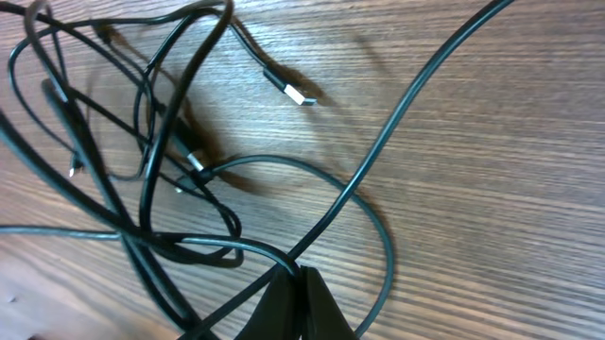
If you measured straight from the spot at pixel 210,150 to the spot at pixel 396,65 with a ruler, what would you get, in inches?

about 4.9 in

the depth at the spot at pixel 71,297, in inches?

about 13.0 in

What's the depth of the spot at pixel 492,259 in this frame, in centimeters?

about 14.1 cm

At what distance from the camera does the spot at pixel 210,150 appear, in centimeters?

about 20.0 cm

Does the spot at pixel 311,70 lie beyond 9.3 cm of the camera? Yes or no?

yes

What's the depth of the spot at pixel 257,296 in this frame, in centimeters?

about 21.0 cm

